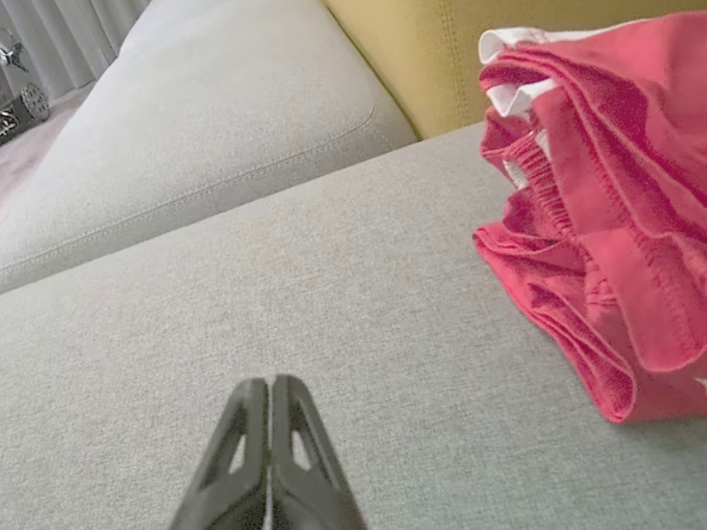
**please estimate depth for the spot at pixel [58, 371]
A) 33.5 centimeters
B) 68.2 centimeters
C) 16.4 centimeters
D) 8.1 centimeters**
A

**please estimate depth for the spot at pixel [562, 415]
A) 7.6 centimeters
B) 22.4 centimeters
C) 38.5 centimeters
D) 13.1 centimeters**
B

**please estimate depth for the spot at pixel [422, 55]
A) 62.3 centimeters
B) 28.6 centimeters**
A

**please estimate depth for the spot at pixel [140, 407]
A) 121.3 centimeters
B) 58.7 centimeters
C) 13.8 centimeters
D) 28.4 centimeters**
D

